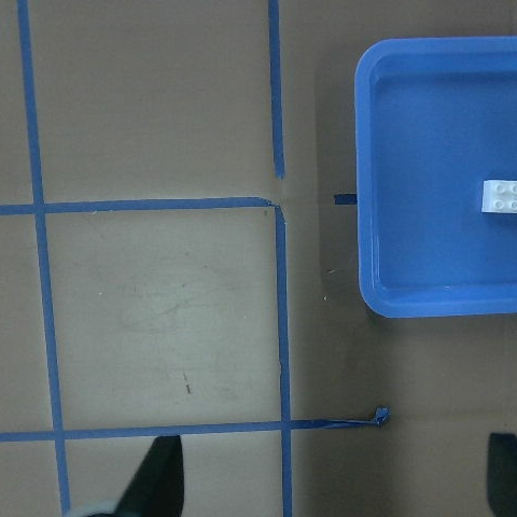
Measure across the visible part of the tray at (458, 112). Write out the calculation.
Physical span ~ 26.2 cm
Edge pixels: (497, 38), (501, 312)
Span in the image = sqrt((501 - 497)**2 + (312 - 38)**2) = 274 px
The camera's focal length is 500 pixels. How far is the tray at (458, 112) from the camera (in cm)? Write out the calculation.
Distance = focal length * physical span / span in the image = 500 * 26.2 / 274 = 47.8 cm
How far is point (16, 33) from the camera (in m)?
0.478
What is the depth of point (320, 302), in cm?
52.1
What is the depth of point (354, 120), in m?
0.500
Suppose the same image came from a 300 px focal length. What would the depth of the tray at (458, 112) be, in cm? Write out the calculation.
Distance = focal length * physical span / span in the image = 300 * 26.2 / 274 = 28.7 cm
